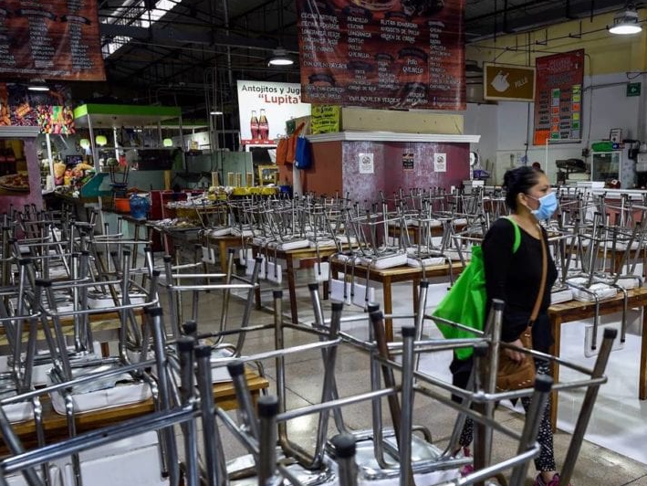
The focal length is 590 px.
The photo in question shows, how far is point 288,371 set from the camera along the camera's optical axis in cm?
422

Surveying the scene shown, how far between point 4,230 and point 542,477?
3258 mm

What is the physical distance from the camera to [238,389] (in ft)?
3.45

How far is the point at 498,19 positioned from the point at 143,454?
1464 cm

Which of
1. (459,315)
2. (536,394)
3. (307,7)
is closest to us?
(536,394)

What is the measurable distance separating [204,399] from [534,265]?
5.44 ft

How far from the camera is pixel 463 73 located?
6886 mm

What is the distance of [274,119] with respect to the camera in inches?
445

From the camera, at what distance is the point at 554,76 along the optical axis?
11.6 metres

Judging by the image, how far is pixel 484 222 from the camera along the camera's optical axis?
14.7 feet

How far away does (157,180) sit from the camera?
12722 mm

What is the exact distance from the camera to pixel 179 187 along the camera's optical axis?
12446 millimetres

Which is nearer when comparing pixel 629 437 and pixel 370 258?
pixel 629 437

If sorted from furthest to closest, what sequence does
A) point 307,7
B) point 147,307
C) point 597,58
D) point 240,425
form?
point 597,58, point 307,7, point 147,307, point 240,425

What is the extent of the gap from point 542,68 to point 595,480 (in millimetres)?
10696

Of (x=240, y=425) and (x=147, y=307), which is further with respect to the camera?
(x=147, y=307)

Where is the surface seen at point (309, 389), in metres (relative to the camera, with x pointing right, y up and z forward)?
(-0.08, -0.96, 3.90)

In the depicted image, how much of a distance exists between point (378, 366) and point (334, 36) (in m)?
5.11

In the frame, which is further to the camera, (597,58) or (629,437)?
(597,58)

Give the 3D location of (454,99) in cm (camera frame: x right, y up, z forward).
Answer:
(156, 170, 694)

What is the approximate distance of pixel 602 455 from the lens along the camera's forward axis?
2.82 meters

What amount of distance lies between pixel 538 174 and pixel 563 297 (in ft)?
2.95

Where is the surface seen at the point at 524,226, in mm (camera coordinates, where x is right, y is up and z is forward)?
(828, 70, 2394)
